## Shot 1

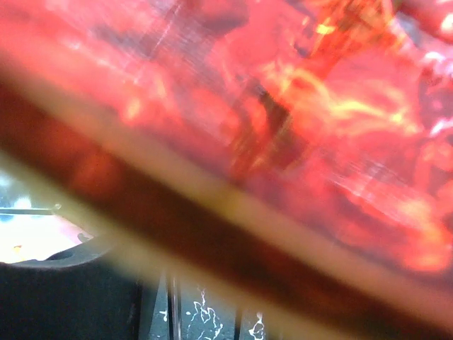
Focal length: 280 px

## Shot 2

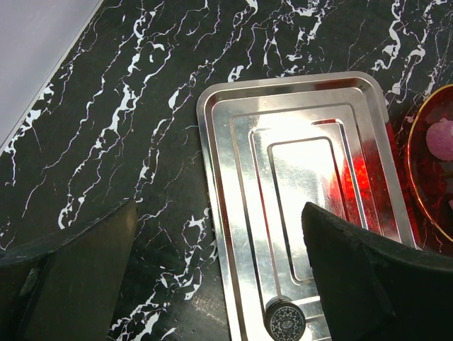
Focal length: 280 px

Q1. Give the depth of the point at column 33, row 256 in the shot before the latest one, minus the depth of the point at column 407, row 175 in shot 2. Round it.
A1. -15 cm.

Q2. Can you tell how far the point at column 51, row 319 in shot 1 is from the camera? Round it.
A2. About 5 cm.

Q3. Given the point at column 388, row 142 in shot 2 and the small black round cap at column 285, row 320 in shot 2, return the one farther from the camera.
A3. The point at column 388, row 142 in shot 2.

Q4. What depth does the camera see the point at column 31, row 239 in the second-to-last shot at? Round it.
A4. About 22 cm.

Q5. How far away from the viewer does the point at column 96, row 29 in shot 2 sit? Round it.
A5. About 36 cm.

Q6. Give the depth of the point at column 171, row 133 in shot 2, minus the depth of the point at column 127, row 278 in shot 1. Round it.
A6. 27 cm.

